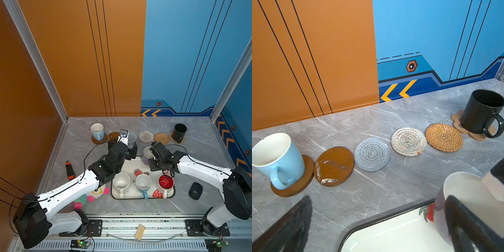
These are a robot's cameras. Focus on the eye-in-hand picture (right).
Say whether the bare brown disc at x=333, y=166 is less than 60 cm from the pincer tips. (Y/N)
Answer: Y
